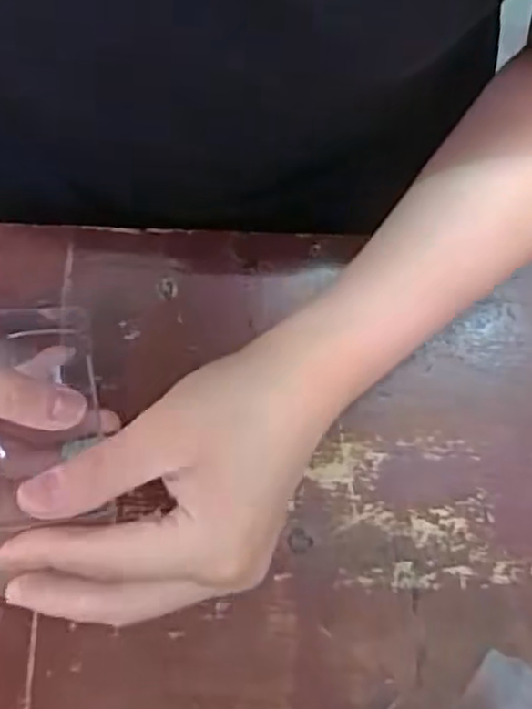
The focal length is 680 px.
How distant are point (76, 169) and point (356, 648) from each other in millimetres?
307

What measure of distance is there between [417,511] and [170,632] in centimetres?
14.8

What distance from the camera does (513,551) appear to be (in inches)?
15.30

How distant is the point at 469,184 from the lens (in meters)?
0.30

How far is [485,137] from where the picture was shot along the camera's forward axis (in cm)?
31.0

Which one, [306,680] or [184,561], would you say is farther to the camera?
[306,680]

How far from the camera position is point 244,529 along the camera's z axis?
0.24 metres

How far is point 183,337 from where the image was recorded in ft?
1.31

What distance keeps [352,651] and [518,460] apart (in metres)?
0.14

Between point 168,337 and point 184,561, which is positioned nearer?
point 184,561

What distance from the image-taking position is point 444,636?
38.4 centimetres

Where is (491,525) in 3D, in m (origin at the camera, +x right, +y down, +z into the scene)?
(0.121, 0.090, 0.390)

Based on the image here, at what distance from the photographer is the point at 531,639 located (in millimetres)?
385

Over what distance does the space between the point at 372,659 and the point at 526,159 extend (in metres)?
0.27

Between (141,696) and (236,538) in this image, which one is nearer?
(236,538)

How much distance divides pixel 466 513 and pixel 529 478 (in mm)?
40

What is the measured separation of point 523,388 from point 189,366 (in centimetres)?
19.1

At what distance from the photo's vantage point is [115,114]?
1.253 feet

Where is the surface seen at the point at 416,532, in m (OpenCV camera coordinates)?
(0.081, 0.094, 0.391)

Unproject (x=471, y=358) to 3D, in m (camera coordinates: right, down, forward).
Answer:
(0.117, -0.001, 0.401)

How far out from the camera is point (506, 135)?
30.0 cm
